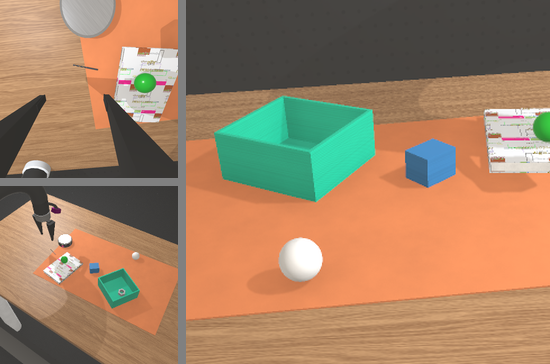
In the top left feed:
Depth of the surface at (166, 129) from the viewer? No need to be exact. Write numbers in words. Thirty-three centimetres
Is it the book at pixel (152, 65) or the can at pixel (87, 16) that's closer to the camera? The can
Please identify which of the ball at pixel (145, 82) and the surface at (88, 90) is nearest the camera. The ball at pixel (145, 82)
